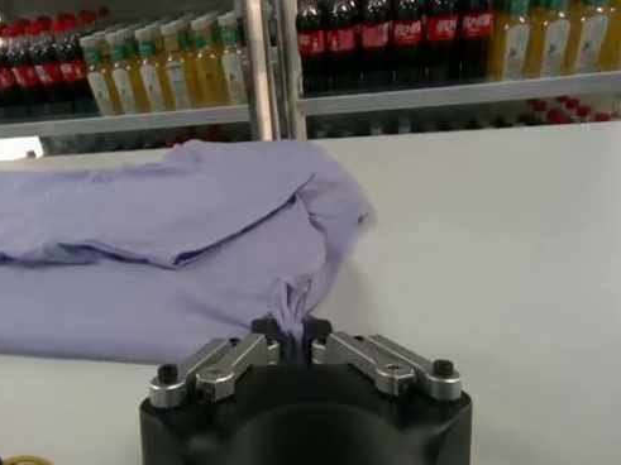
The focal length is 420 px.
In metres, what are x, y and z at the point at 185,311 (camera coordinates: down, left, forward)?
(0.052, 0.082, 0.270)

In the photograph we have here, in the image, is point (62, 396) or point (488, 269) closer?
point (62, 396)

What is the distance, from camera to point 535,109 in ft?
3.709

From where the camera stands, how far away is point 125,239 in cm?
33.7

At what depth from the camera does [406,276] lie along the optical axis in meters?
0.279

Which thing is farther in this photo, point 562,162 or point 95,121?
point 95,121

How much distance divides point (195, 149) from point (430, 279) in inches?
13.15

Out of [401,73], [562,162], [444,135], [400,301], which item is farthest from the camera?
[401,73]

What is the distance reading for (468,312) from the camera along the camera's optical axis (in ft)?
0.807

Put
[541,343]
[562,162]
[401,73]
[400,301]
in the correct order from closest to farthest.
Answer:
1. [541,343]
2. [400,301]
3. [562,162]
4. [401,73]

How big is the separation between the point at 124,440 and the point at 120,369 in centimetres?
4.7

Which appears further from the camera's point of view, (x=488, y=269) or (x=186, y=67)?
(x=186, y=67)

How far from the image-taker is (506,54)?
926 millimetres

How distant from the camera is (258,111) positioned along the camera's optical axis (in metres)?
0.930

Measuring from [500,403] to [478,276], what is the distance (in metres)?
0.095

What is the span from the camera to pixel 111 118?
1.056m

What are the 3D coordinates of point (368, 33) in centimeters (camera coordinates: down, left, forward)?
(-43.7, -12.6, 93.5)

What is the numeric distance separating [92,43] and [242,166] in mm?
828

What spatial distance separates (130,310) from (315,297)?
4.75 inches

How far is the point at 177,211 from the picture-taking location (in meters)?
0.374

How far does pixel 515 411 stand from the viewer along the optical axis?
19.1cm

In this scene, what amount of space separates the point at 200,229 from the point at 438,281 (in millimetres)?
188

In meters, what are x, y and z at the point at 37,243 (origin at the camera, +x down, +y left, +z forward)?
(0.009, 0.236, 0.345)
